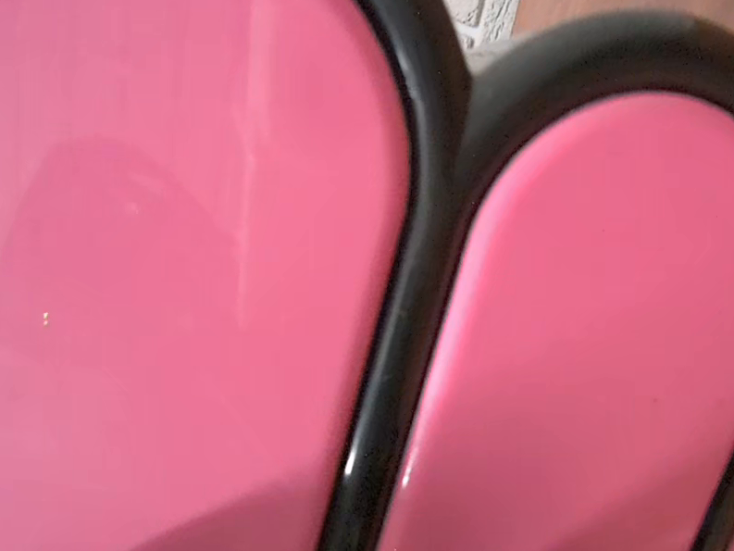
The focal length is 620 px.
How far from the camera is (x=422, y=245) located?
0.071 m

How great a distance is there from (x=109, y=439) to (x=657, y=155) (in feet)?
0.224

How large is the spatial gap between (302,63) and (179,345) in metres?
0.031

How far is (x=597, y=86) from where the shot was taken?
0.223ft

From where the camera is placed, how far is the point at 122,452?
7.6cm

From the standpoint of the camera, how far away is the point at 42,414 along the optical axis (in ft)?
0.247

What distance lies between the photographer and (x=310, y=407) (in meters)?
0.075

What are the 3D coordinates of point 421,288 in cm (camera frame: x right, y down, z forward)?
(0.7, 0.2, 7.2)

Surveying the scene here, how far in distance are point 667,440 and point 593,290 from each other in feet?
0.075

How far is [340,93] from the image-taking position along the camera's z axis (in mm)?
68

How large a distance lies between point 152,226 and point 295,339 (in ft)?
0.057

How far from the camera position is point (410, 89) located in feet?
0.224

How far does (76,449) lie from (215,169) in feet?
0.107

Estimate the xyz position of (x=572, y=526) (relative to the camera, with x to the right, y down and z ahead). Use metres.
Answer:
(0.027, 0.032, 0.078)

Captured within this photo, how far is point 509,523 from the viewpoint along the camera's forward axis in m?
0.078

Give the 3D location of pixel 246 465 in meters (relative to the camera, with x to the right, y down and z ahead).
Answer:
(-0.013, 0.021, 0.076)

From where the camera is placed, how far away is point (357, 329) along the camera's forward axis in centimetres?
7.3
